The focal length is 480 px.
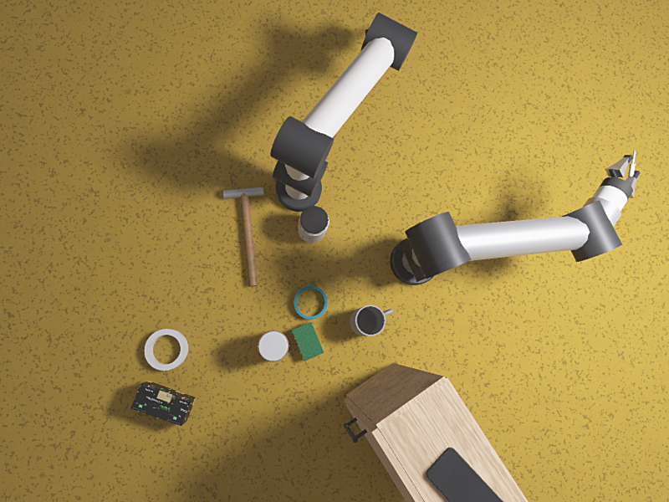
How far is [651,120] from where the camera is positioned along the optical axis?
153.3cm

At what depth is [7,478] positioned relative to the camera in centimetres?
117.4

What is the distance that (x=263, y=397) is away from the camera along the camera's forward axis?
1.268 m

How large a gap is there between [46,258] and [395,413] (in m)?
1.002

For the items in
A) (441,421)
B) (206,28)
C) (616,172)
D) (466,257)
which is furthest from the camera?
(206,28)

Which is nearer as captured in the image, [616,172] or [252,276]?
[616,172]

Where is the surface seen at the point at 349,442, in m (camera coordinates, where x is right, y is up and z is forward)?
(0.039, -0.506, 1.270)

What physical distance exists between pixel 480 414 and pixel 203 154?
1.060m

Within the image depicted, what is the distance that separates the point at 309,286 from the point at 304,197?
0.805ft

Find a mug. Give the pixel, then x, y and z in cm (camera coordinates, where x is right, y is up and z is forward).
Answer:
[369,320], at (9.6, -19.3, 132.7)

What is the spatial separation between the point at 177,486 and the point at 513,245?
1004mm

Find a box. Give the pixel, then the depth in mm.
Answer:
(163, 402), 1176 mm

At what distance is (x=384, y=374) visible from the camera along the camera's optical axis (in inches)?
48.76

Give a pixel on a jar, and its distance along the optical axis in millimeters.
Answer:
(273, 345), 1167 millimeters

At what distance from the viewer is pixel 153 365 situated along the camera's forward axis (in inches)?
48.45

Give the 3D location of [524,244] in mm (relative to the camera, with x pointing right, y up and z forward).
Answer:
(409, 13, 1032)

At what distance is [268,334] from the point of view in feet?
3.842

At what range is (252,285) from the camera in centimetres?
128.9

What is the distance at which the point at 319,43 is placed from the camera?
145.9 cm

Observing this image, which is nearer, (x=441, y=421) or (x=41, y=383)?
(x=441, y=421)
